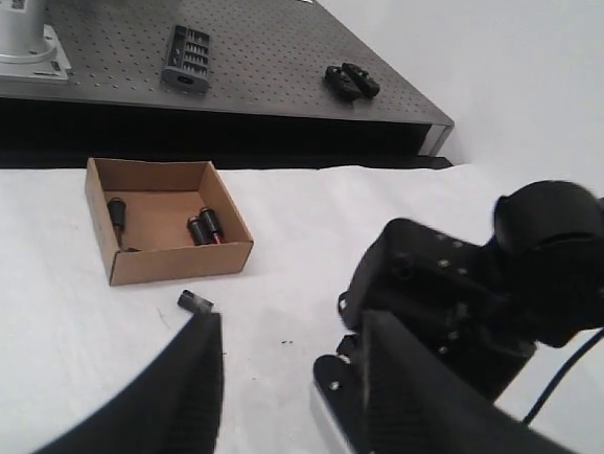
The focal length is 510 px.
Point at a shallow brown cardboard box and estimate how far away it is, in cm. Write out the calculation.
Position in the image: (176, 262)
Opposite edges: (92, 223), (238, 208)
Size in the image = √((238 − 92)² + (223 − 208)²) = 147 px
Actual size ≈ 15.9 cm
Distance from the camera = focal length × actual size / size in the image = 510 × 15.9 / 147 = 55.2 cm
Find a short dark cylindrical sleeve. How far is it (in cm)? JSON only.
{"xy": [193, 302], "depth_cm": 52.6}
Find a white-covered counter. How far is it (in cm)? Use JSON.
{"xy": [36, 327], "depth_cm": 46.1}
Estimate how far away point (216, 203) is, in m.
0.63
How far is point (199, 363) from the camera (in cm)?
9.3
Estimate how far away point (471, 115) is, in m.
1.01
